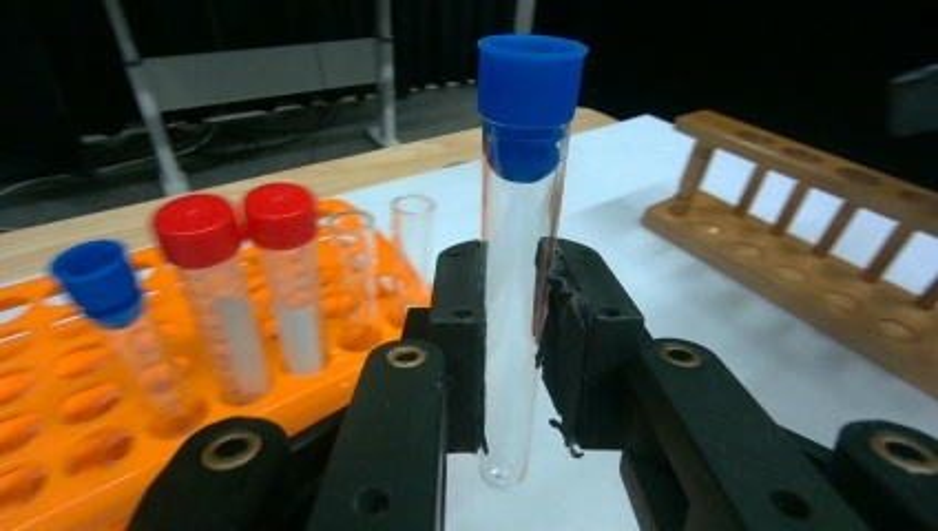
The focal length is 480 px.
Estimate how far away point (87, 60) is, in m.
1.586
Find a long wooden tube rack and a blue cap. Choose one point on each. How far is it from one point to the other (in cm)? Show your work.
Long wooden tube rack: at (868, 313), depth ~ 28.1 cm
Blue cap: at (91, 271), depth ~ 11.4 cm
Gap across the image ~ 32.7 cm
Depth gap = 28.1 - 11.4 = 16.7 cm
Distance = sqrt(gap across the image**2 + depth gap**2) = sqrt(32.7**2 + 16.7**2) = 36.7 cm
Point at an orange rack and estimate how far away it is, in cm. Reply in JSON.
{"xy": [82, 456], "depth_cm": 14.8}
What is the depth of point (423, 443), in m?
0.055
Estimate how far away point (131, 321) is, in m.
0.127
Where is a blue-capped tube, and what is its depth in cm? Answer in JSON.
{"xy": [529, 63], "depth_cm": 5.7}
